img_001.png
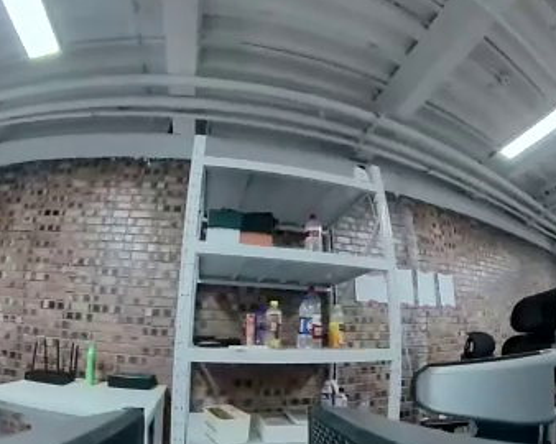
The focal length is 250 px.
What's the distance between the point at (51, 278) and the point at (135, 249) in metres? roughly 0.6 m
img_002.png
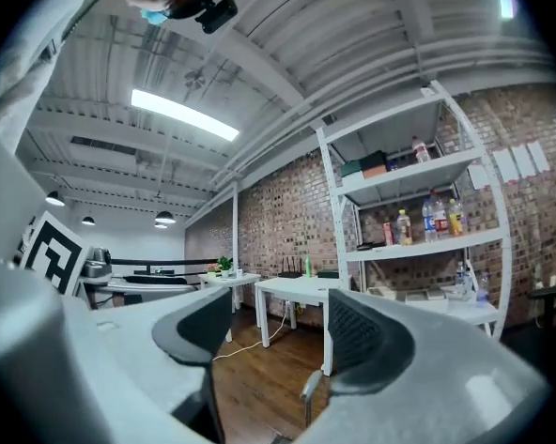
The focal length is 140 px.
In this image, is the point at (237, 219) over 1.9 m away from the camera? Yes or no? yes
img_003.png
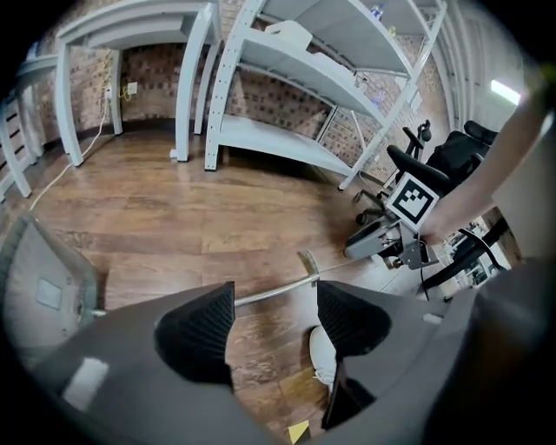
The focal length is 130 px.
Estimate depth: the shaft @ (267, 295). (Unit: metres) roughly 0.3 m
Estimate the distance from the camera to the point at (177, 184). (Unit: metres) roughly 0.4 m
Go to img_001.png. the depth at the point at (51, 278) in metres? roughly 1.2 m
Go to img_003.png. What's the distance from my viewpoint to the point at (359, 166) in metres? roughly 0.9 m
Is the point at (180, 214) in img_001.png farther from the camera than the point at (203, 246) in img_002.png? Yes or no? no
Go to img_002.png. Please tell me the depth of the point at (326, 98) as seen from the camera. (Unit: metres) roughly 1.4 m
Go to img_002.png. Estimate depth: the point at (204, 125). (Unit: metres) roughly 1.2 m
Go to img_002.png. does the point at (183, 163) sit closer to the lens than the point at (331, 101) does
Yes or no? no
